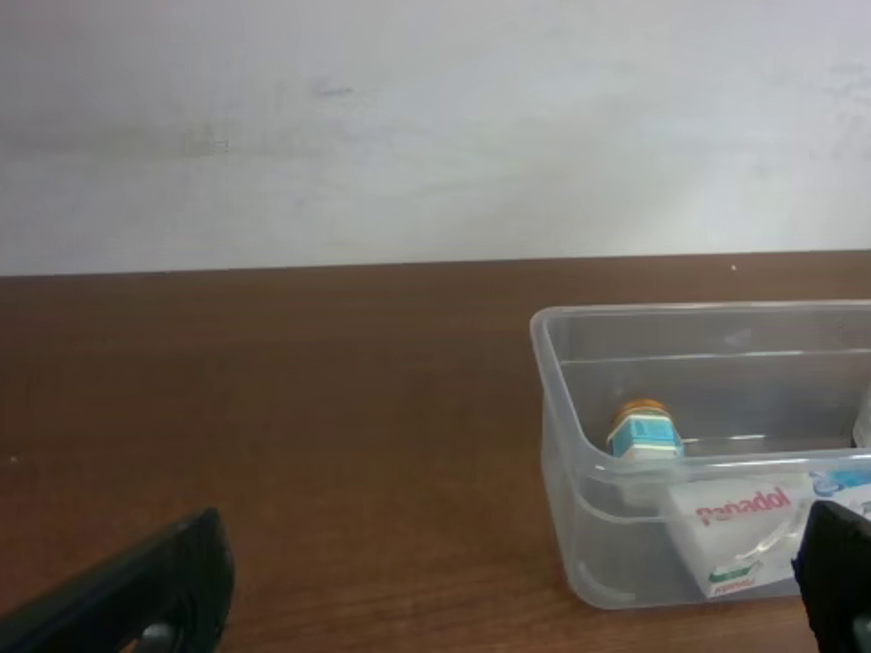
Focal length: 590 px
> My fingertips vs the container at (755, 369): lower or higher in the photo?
Lower
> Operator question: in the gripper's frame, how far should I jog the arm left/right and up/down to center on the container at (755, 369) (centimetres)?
Right 14.0 centimetres; down 10.5 centimetres
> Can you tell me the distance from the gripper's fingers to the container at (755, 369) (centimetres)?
Around 29.3 centimetres
